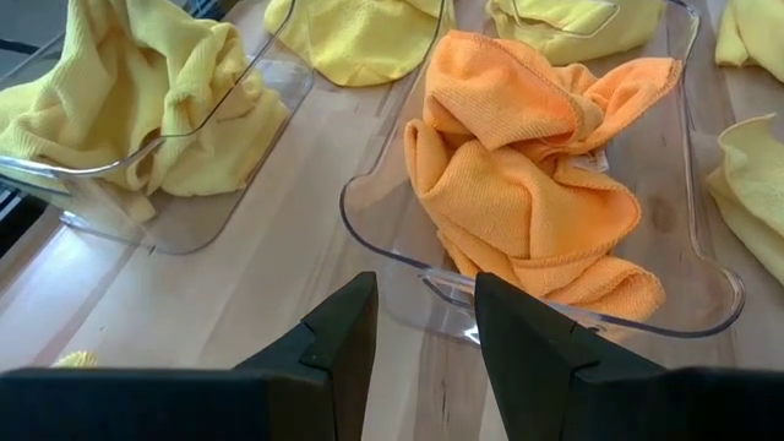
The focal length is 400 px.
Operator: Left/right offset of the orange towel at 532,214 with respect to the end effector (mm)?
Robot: right 71 mm
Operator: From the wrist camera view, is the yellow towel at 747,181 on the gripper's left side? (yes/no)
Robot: no
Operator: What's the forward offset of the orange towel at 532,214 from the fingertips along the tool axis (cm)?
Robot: 12.6 cm
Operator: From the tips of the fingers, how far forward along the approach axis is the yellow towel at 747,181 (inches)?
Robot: 7.3 in
